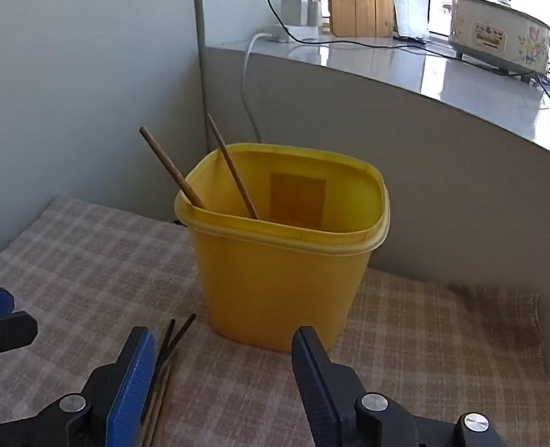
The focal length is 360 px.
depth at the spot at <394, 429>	7 cm
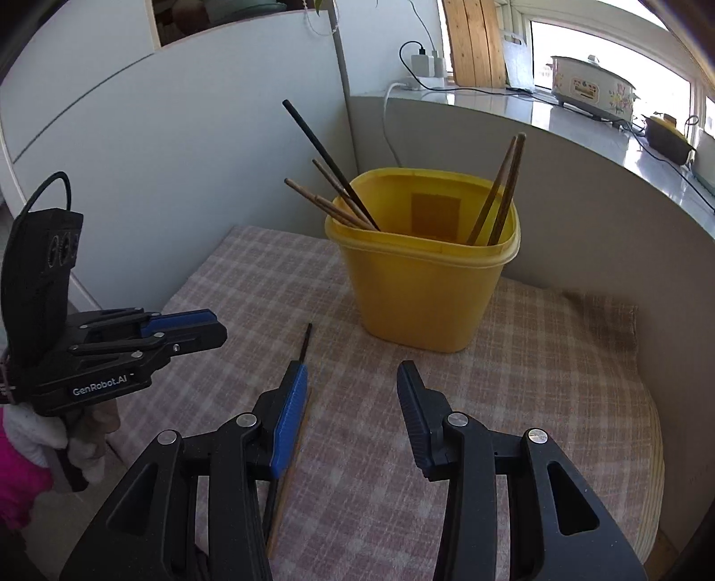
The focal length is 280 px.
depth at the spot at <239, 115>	35 cm
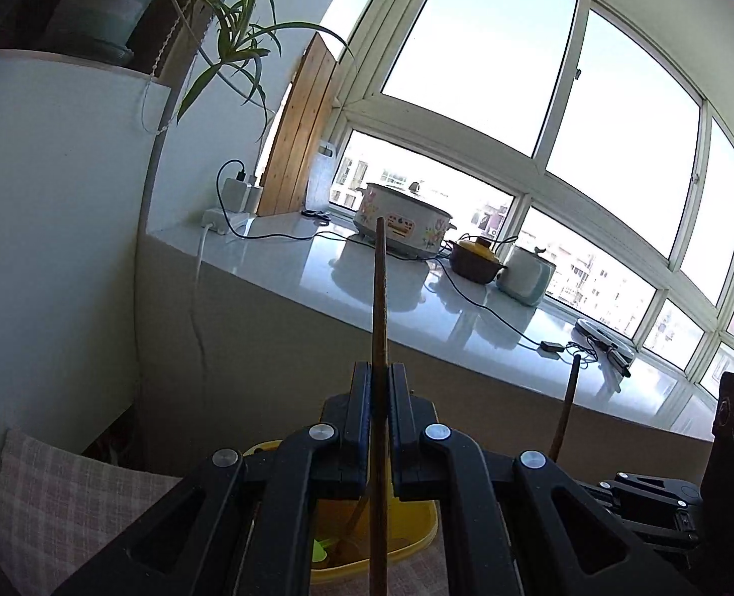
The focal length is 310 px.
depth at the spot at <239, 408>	39 cm
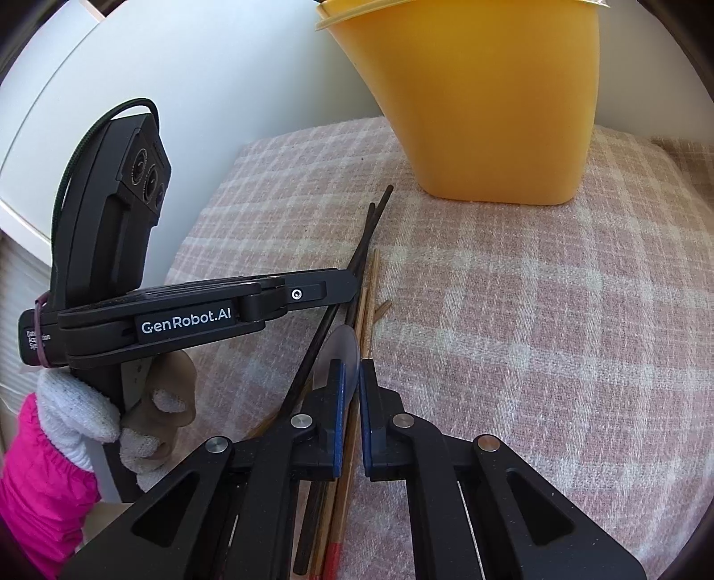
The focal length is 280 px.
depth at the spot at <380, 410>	9 cm
